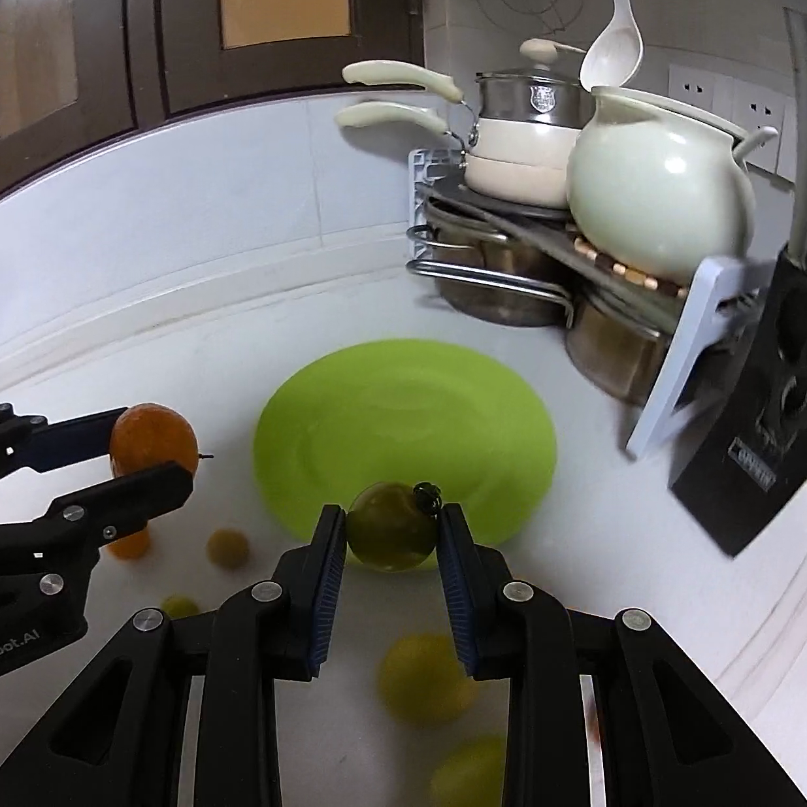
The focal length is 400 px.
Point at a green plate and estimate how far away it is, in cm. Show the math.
Position in the image: (404, 410)
Opposite edges: (255, 438), (555, 443)
Apparent size = sqrt((555 - 255)^2 + (443 - 438)^2) = 300 px
True size: about 21.8 cm
Distance = focal length * true size / apparent size = 400 * 21.8 / 300 = 29.1 cm
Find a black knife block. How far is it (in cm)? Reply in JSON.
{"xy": [735, 457], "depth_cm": 19.3}
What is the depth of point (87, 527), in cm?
8.5
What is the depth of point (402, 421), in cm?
31.4
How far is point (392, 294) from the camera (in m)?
0.48
